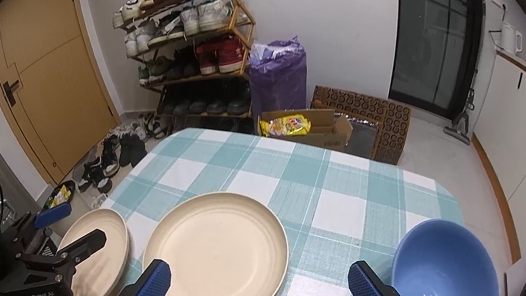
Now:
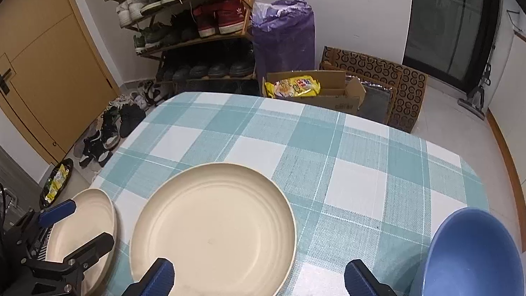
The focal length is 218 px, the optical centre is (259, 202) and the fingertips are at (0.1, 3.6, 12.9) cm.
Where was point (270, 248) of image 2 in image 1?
[266, 263]
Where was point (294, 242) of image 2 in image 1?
[286, 258]
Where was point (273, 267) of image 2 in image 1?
[268, 278]
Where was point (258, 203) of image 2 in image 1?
[255, 226]
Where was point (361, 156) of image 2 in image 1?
[344, 186]
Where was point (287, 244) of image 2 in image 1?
[280, 259]
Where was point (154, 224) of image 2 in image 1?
[164, 243]
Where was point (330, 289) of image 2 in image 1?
[317, 295]
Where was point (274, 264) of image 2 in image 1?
[269, 275]
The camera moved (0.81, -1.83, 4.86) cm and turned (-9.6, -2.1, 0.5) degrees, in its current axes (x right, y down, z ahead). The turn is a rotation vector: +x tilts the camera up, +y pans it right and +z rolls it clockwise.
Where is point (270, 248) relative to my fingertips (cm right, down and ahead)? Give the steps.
Match in image 1: (266, 263)
Lens distortion: small
With the camera's turn undone = (266, 263) rotated by (9.6, 2.1, -0.5) degrees = (274, 225)
Disparity in y = 225 - 248 = -23 px
Pixels from centre = 225 - 202 = 23 px
Depth = (focal length · move down - pixels from centre · move ahead) / disparity = (218 · (-1.83) - 23 · 4.86) / (-23) = (-398.94 - 111.78) / (-23) = -510.72 / (-23) = 22.2 cm
Right of the camera = (x - centre x) · depth / focal length = (270 - 259) · 22.2 / 218 = 1.1 cm
Down from the camera = (y - centre y) · depth / focal length = (248 - 202) · 22.2 / 218 = 4.7 cm
Offset = (right, down, depth) - fingertips = (1.1, 4.7, 22.2) - (0.1, 3.6, 12.9) = (1.0, 1.1, 9.3) cm
Between the fingers? no
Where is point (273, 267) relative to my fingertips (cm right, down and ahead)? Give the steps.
Match in image 1: (268, 278)
Lens distortion: small
With the camera's turn undone = (268, 278) rotated by (9.6, 2.1, -0.5) degrees = (276, 239)
Disparity in y = 239 - 267 = -28 px
Pixels from centre = 239 - 202 = 37 px
Depth = (focal length · move down - pixels from centre · move ahead) / disparity = (218 · (-1.83) - 37 · 4.86) / (-28) = (-398.94 - 179.82) / (-28) = -578.76 / (-28) = 20.7 cm
Right of the camera ≈ 1.4 cm
Down from the camera ≈ 6.4 cm
Offset = (right, down, depth) - fingertips = (1.4, 6.4, 20.7) - (0.1, 3.6, 12.9) = (1.3, 2.8, 7.8) cm
Between the fingers? no
